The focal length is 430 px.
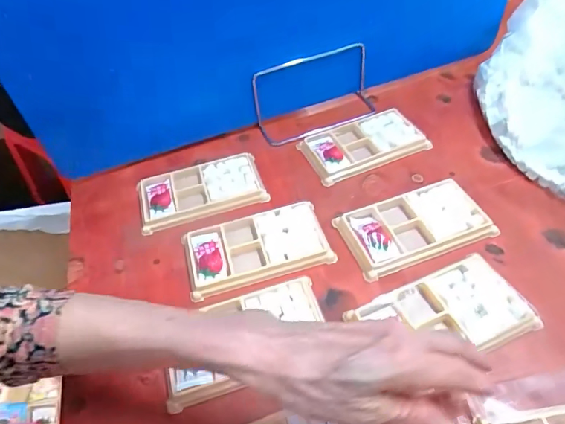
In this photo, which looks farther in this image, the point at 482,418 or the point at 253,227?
the point at 253,227

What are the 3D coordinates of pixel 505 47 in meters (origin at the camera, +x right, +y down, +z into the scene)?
(0.281, -0.207, 0.547)

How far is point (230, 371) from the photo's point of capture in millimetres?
233

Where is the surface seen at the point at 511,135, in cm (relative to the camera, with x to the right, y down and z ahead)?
(25.5, -8.6, 48.5)

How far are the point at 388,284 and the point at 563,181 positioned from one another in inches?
8.60

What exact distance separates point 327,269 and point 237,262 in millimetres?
88

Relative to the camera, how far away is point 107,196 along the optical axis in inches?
19.77

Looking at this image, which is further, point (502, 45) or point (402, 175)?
point (502, 45)

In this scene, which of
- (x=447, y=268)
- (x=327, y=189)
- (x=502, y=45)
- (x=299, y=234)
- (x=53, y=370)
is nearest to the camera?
(x=53, y=370)

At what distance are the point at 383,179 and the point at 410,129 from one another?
0.283 feet

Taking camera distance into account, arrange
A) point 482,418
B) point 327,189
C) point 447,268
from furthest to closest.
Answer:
point 327,189 > point 447,268 > point 482,418

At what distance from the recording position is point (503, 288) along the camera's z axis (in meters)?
0.37

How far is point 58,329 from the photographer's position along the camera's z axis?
0.26 metres

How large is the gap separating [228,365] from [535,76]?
1.660ft

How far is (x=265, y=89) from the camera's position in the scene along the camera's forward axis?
0.55 metres

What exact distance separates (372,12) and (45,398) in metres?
0.64

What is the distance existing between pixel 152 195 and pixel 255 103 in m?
0.19

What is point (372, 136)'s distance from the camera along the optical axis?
0.53 metres

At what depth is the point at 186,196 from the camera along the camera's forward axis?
0.48 meters

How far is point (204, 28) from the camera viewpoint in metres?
0.41

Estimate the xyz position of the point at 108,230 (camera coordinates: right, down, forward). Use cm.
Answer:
(-18.9, 2.0, 47.1)

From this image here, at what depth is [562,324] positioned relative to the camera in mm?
352

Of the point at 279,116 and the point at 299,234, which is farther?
the point at 279,116
